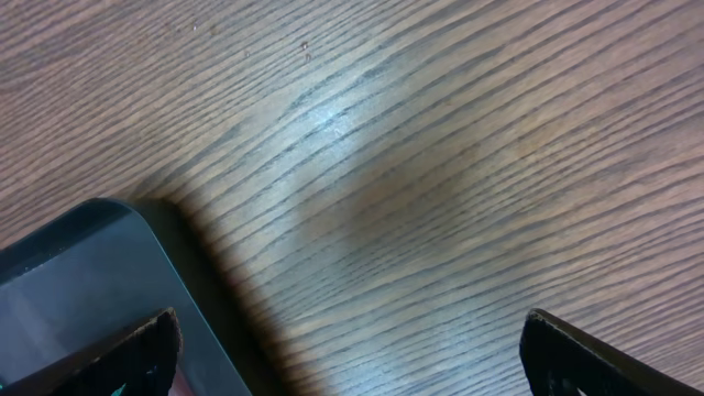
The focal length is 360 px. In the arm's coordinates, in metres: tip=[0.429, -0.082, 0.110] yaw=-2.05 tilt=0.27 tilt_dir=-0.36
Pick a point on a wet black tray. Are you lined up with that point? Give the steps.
Wet black tray: at (111, 264)
Going straight down, the gripper lands at: (356, 225)
Gap right in the picture: about -0.150 m
Gap up in the picture: about -0.026 m
Picture right, in the arm's axes = (cos(yaw), sin(yaw)) = (cos(-2.05), sin(-2.05)) = (-0.461, -0.887)
Picture up, in the arm's axes = (-sin(yaw), cos(yaw)) = (0.887, -0.461)
Move = gap right * picture right + gap up * picture up = -0.150 * (-0.461, -0.887) + (-0.026) * (0.887, -0.461) = (0.046, 0.145) m
New position = tip + move = (0.429, -0.082) + (0.046, 0.145) = (0.475, 0.063) m
Distance to move = sqrt(0.046^2 + 0.145^2) = 0.152 m
Lined up (within 0.02 m)? 0.152 >= 0.02, so no
